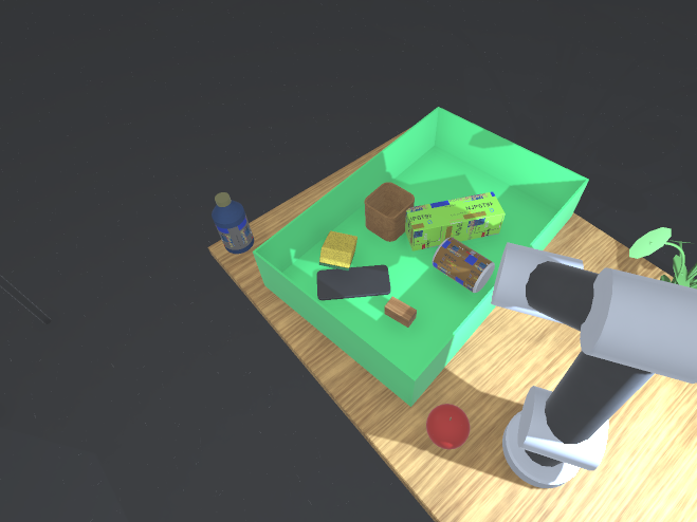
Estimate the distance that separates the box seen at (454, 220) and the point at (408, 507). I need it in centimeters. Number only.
99.5
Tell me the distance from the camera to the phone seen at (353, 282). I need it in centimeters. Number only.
99.8
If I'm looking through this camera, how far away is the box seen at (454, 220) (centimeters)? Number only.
100.2
